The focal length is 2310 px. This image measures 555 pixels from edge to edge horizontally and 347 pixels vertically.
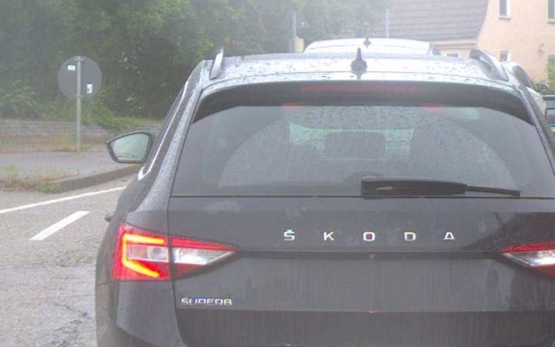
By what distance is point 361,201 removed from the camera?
681 centimetres

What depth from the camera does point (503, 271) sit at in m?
6.63

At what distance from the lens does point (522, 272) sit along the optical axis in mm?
6689

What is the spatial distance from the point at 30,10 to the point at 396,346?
37.5 metres

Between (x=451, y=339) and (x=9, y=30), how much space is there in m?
37.4

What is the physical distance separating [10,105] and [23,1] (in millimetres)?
1991

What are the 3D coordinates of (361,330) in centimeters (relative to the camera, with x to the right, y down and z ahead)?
(24, 45, 674)

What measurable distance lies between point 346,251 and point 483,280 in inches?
16.0

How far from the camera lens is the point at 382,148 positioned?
6.78 m

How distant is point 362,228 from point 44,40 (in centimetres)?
3811

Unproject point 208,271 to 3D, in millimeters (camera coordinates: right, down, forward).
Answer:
(-203, 285, 6802)

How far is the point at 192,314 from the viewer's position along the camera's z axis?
6.79 meters

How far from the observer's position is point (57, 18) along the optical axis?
148 ft

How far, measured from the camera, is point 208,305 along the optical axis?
682 cm

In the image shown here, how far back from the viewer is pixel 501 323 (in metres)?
6.73

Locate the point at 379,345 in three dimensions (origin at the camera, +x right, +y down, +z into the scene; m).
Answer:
(0.30, 0.50, 6.76)

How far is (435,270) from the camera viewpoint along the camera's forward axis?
676 centimetres

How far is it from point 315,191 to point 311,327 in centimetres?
41
